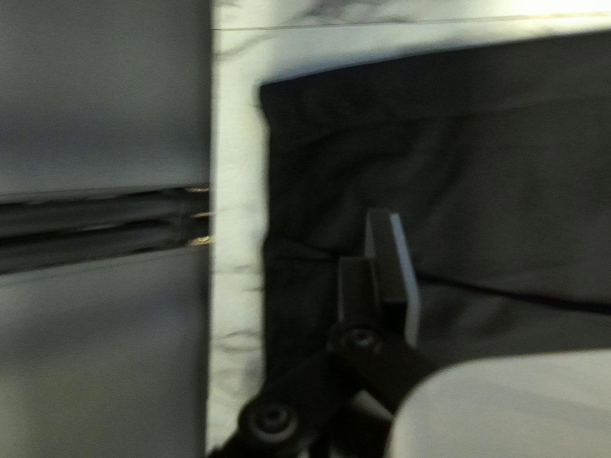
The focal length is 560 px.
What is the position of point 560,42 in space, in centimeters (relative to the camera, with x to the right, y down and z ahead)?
(14.4, -10.5, 31.2)

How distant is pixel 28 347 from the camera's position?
14.68 inches

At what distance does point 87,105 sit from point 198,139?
105mm

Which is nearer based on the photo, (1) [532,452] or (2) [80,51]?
(1) [532,452]

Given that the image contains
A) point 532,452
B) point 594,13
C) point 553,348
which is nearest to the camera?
point 532,452

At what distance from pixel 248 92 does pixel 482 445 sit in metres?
0.394

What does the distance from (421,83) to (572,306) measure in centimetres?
16.3

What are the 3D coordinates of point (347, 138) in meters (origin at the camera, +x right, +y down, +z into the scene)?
(0.029, -0.062, 0.386)

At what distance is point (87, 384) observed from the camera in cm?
41.5

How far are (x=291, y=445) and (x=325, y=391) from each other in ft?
0.040

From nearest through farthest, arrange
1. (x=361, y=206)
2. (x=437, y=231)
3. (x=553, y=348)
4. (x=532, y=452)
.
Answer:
(x=532, y=452)
(x=553, y=348)
(x=437, y=231)
(x=361, y=206)

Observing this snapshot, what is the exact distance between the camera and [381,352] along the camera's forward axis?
0.098 meters

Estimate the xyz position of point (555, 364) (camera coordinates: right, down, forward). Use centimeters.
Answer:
(3.4, 1.8, 7.5)

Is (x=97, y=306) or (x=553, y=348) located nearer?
(x=553, y=348)

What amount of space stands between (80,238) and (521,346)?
0.980 ft

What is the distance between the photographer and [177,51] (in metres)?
0.445

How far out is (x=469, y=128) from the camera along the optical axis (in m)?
0.344

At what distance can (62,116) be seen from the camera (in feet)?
1.200

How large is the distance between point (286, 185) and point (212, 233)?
96mm

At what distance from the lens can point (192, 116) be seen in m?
0.462

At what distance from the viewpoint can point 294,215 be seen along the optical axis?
0.417m

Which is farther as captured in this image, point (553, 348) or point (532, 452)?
point (553, 348)

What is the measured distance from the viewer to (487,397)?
0.071 metres
